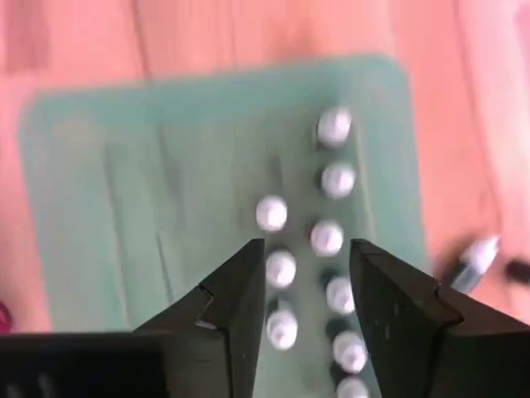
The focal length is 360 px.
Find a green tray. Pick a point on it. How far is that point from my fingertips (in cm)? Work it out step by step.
Where the fingertips would meet: at (315, 258), depth ~ 10.9 cm
Green tray: at (156, 158), depth ~ 23.3 cm
Ahead = object depth - fingertip depth = 23.3 - 10.9 = 12.4 cm
Right of the fingertips ~ -9.1 cm
Down from the fingertips ~ -4.3 cm
Total distance = sqrt(ahead**2 + right**2 + down**2) = sqrt(12.4**2 + (-9.1)**2 + (-4.3)**2) = 16.0 cm
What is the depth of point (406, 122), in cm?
24.1
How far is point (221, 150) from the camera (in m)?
0.235
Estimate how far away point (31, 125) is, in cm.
22.8
